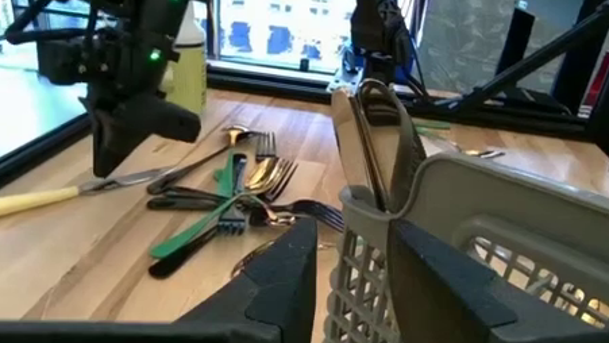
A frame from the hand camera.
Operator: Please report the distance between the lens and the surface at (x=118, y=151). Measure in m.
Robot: about 0.421 m
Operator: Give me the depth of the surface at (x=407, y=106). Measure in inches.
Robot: about 29.9 in
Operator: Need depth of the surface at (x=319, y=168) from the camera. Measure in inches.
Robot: about 22.2 in
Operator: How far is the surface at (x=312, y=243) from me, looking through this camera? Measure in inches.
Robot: about 3.5 in
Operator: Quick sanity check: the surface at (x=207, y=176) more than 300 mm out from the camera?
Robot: yes
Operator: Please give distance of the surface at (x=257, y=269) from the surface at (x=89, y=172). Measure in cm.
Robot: about 49.3 cm
